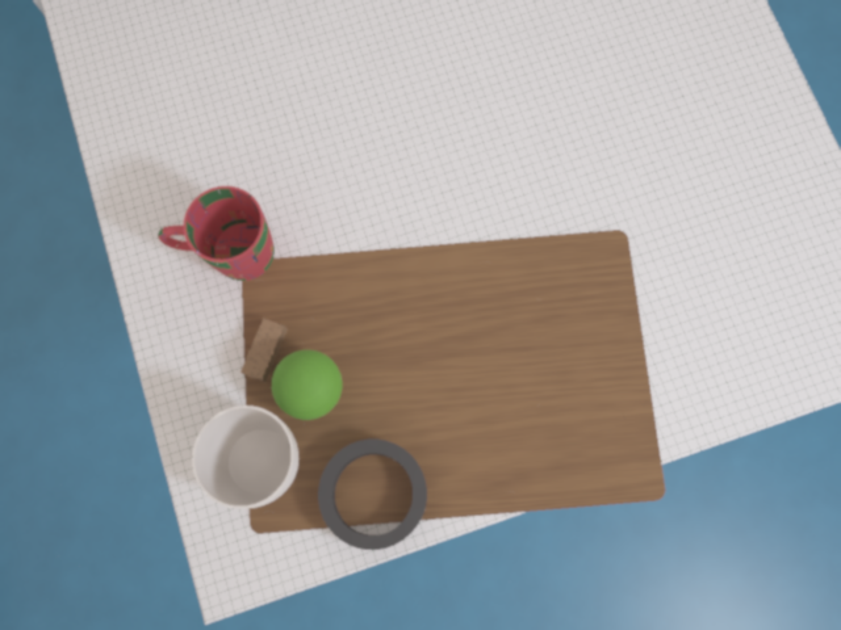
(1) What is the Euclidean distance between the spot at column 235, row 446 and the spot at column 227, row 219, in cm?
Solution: 23.0 cm
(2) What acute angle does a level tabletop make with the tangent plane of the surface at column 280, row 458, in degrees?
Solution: 0°
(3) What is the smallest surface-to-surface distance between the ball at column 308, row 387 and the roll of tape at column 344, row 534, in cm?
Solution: 3.6 cm
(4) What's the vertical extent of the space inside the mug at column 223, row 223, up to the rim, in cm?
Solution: 8.3 cm
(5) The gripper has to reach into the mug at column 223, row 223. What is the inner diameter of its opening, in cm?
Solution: 7.1 cm
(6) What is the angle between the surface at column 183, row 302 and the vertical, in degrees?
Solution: 90°
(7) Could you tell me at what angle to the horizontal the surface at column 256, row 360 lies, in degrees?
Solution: 0°
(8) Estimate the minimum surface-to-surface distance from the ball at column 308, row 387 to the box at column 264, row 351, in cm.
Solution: 1.5 cm
